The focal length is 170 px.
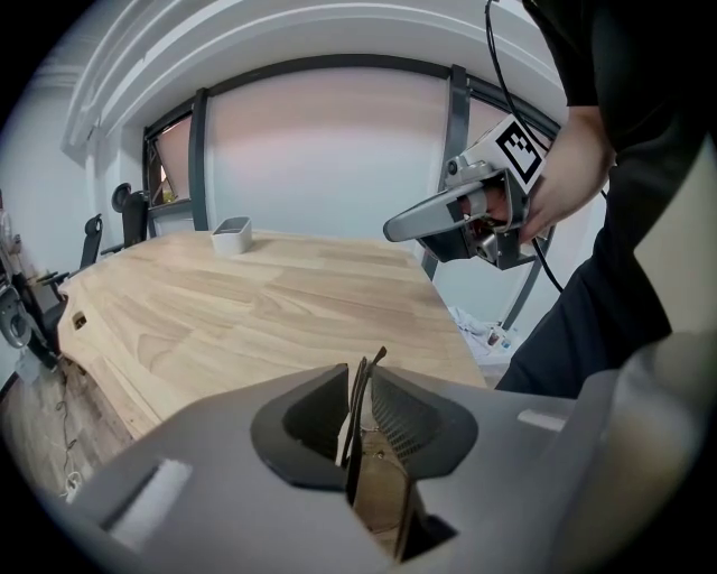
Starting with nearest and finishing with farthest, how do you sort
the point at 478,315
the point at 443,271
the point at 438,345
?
the point at 438,345
the point at 443,271
the point at 478,315

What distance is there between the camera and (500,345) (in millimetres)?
916

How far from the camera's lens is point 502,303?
109.7cm

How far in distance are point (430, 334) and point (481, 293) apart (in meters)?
1.188

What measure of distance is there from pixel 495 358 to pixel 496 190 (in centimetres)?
120.1

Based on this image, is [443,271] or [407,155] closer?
[407,155]

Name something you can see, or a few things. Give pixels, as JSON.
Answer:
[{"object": "folded glasses", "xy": [356, 438]}]

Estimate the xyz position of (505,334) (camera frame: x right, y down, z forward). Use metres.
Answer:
(1.117, 0.380, 0.988)

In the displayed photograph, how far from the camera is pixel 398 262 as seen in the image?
1.499 ft

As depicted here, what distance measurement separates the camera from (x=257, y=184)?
919mm

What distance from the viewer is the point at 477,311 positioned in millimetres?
1147

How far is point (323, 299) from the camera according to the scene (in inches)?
10.42

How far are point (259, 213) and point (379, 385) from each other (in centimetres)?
126.2

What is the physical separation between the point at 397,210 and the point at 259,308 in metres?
0.944

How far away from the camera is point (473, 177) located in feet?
0.451

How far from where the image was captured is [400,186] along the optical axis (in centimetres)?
87.8

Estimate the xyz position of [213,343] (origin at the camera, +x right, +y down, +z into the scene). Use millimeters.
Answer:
(-168, 70, 157)
